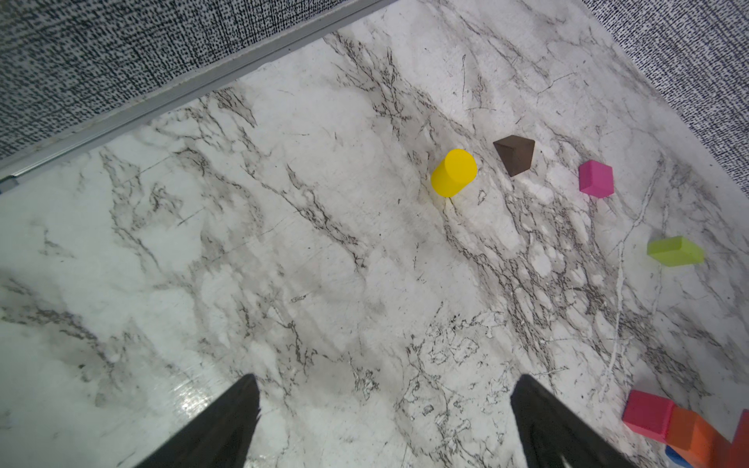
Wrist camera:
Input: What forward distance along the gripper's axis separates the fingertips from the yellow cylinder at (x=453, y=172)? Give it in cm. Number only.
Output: 15.5
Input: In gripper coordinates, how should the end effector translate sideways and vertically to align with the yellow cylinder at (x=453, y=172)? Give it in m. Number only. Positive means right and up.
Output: [+0.059, +0.038]
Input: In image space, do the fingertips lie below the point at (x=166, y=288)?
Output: yes
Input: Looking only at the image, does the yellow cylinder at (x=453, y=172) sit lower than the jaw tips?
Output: no
